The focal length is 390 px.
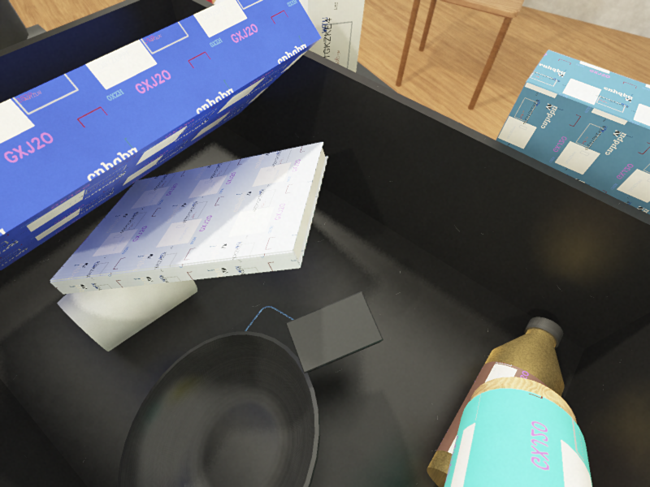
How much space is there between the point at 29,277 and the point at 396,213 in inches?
15.99

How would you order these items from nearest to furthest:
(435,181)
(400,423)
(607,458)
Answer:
(607,458)
(400,423)
(435,181)

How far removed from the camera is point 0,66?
1.183 ft

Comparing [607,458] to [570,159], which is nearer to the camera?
[607,458]

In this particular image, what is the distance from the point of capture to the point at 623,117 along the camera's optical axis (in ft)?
0.927

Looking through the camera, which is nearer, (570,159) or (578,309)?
(570,159)

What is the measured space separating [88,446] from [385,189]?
0.370 m

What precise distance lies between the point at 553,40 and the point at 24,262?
2826mm

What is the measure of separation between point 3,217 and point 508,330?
427mm

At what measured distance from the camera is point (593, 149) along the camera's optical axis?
0.308m

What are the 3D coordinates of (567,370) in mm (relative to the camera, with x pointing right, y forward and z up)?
(241, 386, -126)

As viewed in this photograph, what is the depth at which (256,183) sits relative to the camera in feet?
1.065

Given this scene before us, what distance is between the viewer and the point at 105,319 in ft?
1.067

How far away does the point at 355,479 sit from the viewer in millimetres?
325

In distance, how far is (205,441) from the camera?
12.75 inches

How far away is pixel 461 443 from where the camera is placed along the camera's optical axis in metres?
0.228

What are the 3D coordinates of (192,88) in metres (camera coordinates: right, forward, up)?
(-0.090, 0.264, 0.105)

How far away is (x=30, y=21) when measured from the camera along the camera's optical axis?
7.116ft

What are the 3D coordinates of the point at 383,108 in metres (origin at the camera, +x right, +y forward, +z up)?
(0.055, 0.361, 0.126)

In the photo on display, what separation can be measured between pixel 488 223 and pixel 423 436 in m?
0.205

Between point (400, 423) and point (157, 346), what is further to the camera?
point (157, 346)

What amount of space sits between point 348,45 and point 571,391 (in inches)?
17.08

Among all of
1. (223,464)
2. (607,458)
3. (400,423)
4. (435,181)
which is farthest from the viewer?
(435,181)
